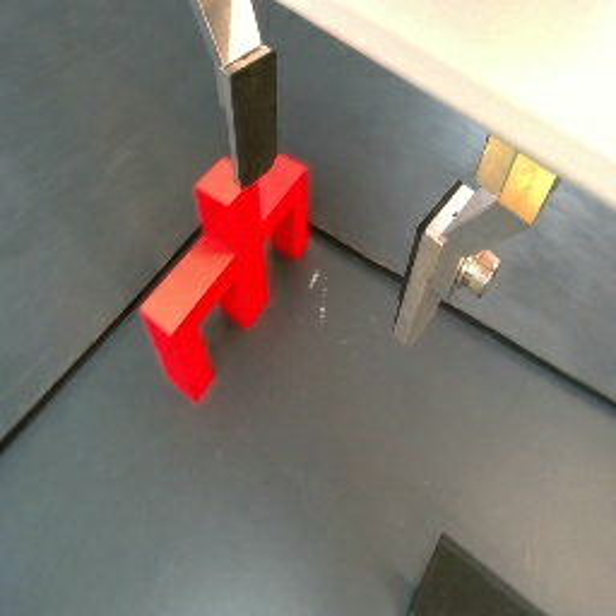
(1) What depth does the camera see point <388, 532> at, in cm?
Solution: Estimated at 24.1 cm.
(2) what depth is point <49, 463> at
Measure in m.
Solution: Roughly 0.266 m.
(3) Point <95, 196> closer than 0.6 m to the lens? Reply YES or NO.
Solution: YES
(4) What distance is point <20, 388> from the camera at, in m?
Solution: It's roughly 0.273 m from the lens.
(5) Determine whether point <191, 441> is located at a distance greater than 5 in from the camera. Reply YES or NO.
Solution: YES
